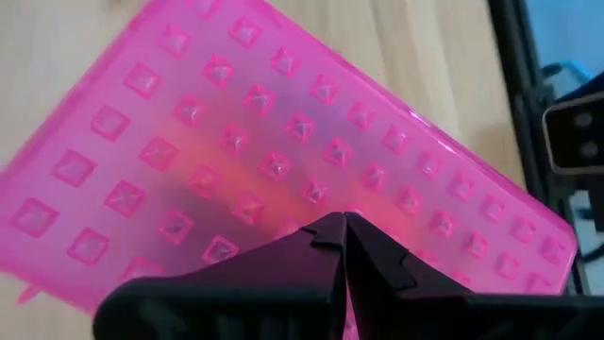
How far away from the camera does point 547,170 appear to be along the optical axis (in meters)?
0.20

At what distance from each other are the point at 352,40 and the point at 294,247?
153 mm

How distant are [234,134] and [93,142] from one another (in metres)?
0.04

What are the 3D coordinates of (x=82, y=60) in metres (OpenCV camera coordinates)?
(-0.109, -0.055, 0.148)

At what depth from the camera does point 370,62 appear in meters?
0.19

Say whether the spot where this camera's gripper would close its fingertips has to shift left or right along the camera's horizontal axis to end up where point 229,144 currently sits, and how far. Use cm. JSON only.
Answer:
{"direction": "left", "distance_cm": 3.6}

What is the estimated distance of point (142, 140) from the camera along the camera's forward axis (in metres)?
0.10

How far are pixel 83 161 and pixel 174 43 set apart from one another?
1.85 inches

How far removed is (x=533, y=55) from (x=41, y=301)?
12.68 inches

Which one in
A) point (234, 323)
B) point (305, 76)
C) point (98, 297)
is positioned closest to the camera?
point (234, 323)

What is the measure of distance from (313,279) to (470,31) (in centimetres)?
22.4

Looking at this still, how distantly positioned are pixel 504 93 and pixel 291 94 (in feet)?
0.58

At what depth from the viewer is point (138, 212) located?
9.5cm

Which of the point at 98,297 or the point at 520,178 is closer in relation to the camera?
the point at 98,297

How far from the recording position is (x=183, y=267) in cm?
9.7

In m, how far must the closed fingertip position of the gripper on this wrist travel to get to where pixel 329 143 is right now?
0.03

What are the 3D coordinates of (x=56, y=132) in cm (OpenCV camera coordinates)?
(-7.6, -1.2, 9.2)

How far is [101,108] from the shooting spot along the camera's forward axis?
9.5 cm

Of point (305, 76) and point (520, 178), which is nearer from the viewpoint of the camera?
point (305, 76)

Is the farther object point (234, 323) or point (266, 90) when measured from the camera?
point (266, 90)

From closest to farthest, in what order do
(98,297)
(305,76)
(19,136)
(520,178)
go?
(98,297) → (305,76) → (19,136) → (520,178)

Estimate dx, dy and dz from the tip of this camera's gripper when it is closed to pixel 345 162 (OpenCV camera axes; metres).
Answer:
(0.005, -0.023, 0.003)

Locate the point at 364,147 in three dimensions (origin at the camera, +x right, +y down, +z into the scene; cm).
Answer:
(2.3, -1.0, 11.5)

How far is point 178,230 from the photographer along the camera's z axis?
98mm

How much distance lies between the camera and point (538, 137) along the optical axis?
201 mm

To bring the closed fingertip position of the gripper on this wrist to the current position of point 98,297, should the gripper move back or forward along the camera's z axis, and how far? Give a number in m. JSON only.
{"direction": "back", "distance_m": 0.019}

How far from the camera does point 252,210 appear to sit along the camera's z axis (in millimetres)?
104
